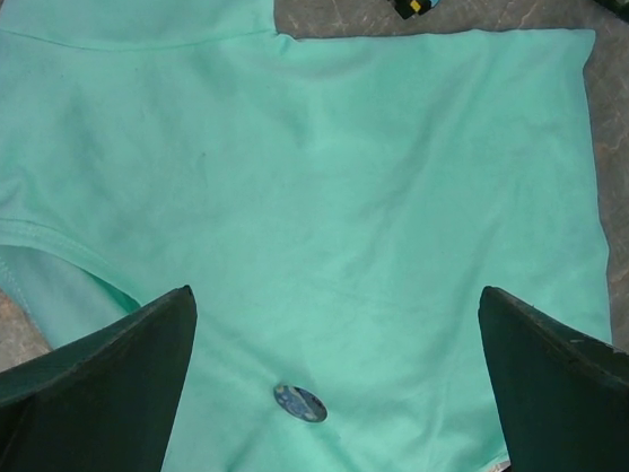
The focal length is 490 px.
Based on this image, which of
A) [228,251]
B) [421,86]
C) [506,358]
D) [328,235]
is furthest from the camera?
[421,86]

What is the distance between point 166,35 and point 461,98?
259mm

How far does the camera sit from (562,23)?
506mm

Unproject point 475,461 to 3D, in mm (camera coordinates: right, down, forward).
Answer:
(151, 211, 445)

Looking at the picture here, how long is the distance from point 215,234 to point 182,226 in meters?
0.024

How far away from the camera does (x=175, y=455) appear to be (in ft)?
1.091

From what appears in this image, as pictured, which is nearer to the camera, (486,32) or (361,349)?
(361,349)

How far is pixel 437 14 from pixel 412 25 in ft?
0.104

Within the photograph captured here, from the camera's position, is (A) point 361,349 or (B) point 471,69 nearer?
(A) point 361,349

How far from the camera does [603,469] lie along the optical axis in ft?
0.248

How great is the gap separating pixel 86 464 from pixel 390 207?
1.162 ft

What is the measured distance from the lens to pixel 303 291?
389mm

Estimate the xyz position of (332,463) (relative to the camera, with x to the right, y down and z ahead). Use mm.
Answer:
(15, 185, 394)

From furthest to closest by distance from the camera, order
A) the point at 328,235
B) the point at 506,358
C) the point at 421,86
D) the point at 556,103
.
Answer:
the point at 556,103, the point at 421,86, the point at 328,235, the point at 506,358

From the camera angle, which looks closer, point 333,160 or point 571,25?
point 333,160

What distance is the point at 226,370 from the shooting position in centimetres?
36.3

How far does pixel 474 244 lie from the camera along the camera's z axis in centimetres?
45.9

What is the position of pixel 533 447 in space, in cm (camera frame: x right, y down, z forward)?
(4.8, 4.6, 10.4)

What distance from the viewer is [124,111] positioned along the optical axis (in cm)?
33.4

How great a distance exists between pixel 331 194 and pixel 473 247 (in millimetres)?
158

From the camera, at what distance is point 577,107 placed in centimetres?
51.4

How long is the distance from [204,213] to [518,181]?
12.33 inches

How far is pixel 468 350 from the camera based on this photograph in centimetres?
45.8
